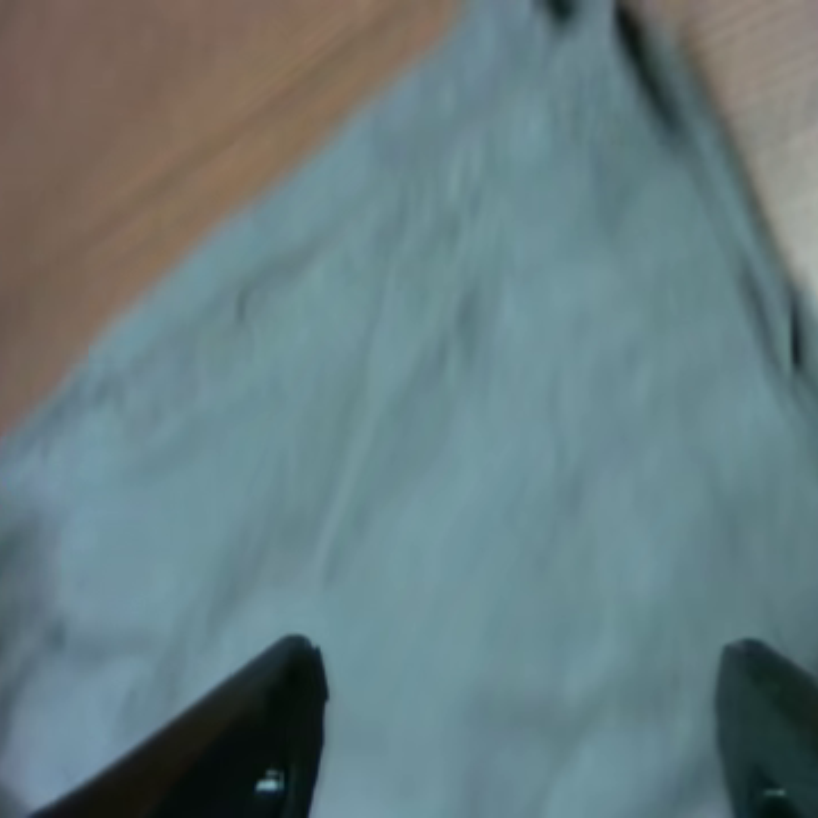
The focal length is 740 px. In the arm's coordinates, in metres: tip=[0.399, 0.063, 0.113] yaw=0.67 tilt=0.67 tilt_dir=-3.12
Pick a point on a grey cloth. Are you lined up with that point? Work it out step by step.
Grey cloth: pixel (462, 439)
Spot straight below the gripper: (763, 518)
Gap right in the image ≈ -0.103 m
Gap up in the image ≈ 0.015 m
Image right, in the arm's axes = (cos(yaw), sin(yaw)) = (cos(0.67), sin(0.67)) = (0.784, 0.621)
Image up, in the arm's axes = (-sin(yaw), cos(yaw)) = (-0.621, 0.784)
Move = gap right × image right + gap up × image up = -0.103 × (0.784, 0.621) + 0.015 × (-0.621, 0.784) = (-0.090, -0.052) m
Goal = tip + move = (0.399, 0.063) + (-0.090, -0.052) = (0.309, 0.011) m
Length of the move = √((-0.090)² + (-0.052)²) = 0.104 m
Lined up (within 0.02 m)? 0.104 ≥ 0.02, so no
